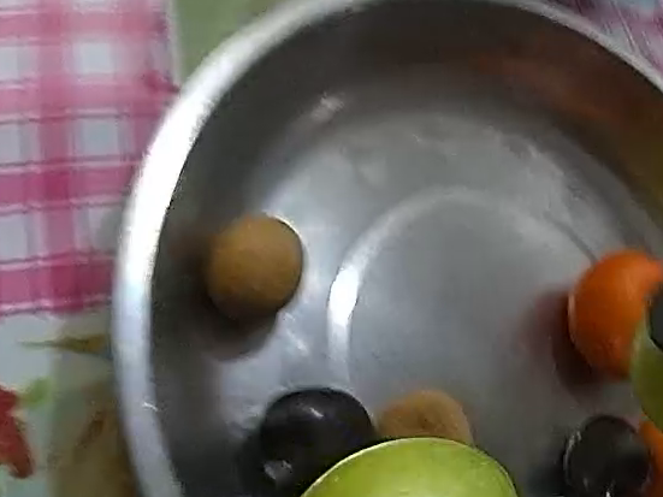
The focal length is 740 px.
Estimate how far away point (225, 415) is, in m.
0.17
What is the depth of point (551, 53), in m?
0.23
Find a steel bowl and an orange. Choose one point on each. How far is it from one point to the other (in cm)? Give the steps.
Steel bowl: pixel (448, 137), depth ≈ 23.1 cm
Orange: pixel (609, 301), depth ≈ 20.8 cm
Offset across the image ≈ 6.9 cm
Depth offset = 23.1 − 20.8 = 2.3 cm
Total distance = √(offset across the image² + depth offset²) = √(6.9² + 2.3²) = 7.3 cm
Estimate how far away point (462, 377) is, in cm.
21.0
